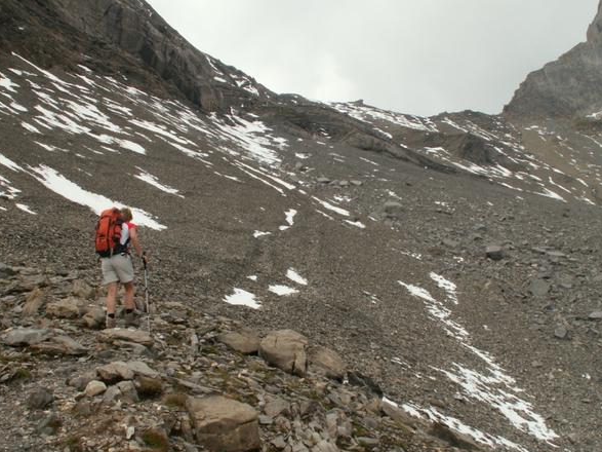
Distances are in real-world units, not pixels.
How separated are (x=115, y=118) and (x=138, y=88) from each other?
82.2 feet

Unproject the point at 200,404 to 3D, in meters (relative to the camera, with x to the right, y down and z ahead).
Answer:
(-1.49, 2.64, 6.98)

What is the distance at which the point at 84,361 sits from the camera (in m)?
7.95

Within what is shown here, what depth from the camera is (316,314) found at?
20.0 metres

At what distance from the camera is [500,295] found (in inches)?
1209

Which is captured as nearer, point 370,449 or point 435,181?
point 370,449

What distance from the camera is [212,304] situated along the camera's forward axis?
648 inches

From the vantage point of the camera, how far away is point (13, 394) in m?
6.73

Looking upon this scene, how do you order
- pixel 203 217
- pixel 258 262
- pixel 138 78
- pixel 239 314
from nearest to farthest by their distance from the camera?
pixel 239 314 < pixel 258 262 < pixel 203 217 < pixel 138 78

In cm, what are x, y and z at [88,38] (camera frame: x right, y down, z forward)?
(-3369, -2971, 7545)

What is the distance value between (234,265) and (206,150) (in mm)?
33881

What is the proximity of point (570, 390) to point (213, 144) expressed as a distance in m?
51.8

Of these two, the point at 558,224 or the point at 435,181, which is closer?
the point at 558,224

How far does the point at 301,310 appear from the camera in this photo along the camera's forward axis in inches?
780

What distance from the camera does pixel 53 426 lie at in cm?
611

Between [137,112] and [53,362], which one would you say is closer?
[53,362]

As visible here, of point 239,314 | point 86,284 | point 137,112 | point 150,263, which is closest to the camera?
point 86,284

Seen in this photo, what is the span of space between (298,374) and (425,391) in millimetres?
7217

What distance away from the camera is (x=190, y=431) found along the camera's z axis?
21.6ft

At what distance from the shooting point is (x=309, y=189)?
55.0 m

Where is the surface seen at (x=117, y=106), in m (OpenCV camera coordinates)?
(-22.53, -14.67, 58.23)

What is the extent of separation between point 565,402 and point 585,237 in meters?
27.7

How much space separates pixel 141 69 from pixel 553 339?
7538 centimetres
